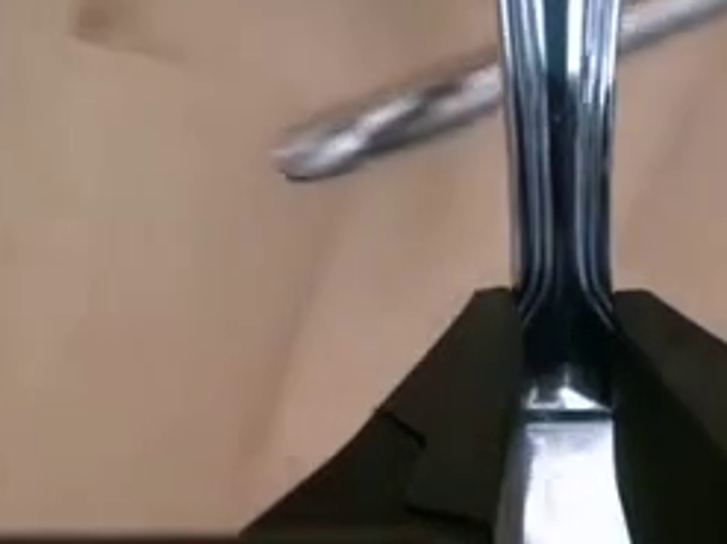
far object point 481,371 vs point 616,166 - Point 616,166
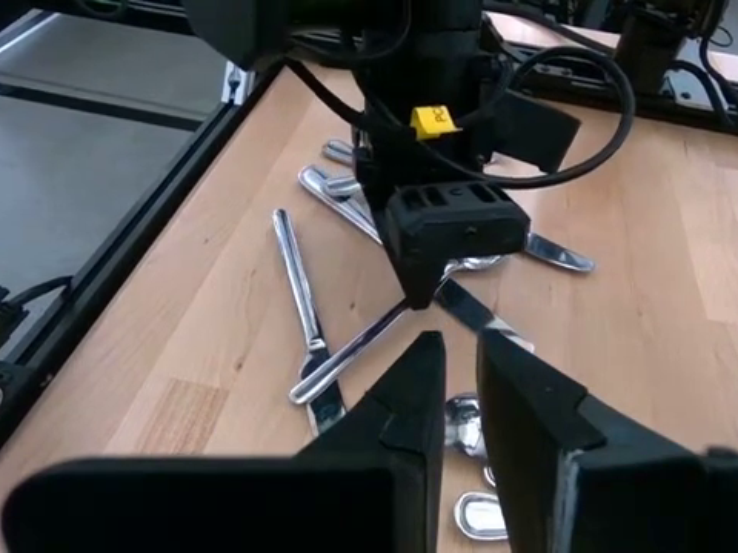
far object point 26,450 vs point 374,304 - Point 374,304
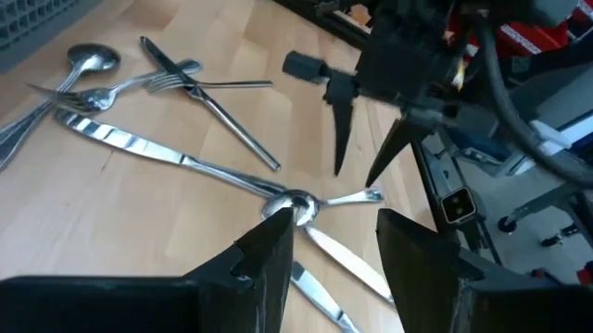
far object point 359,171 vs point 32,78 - Point 359,171
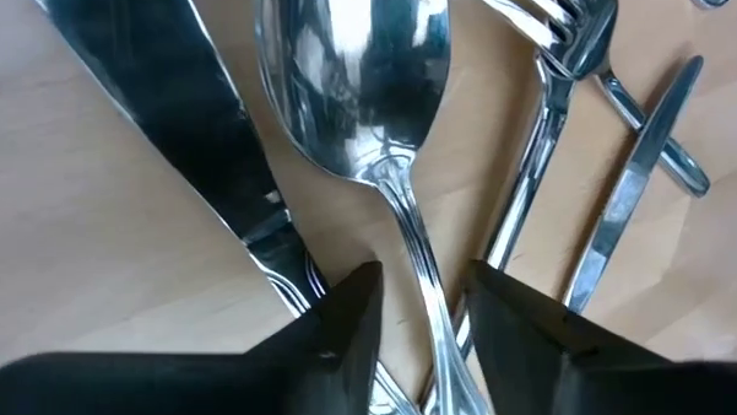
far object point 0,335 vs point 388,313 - Point 388,313
